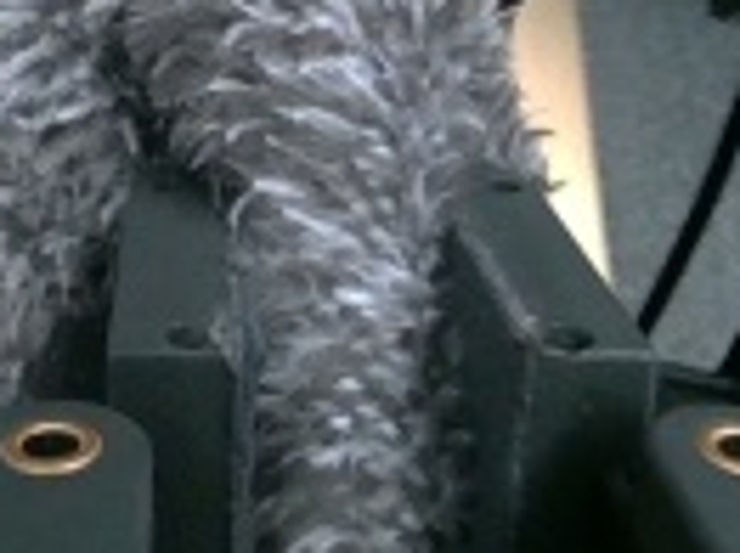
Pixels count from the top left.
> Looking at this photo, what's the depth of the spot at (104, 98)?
10.2 cm
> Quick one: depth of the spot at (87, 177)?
10.0 cm
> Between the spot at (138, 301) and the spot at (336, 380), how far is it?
1.5 cm
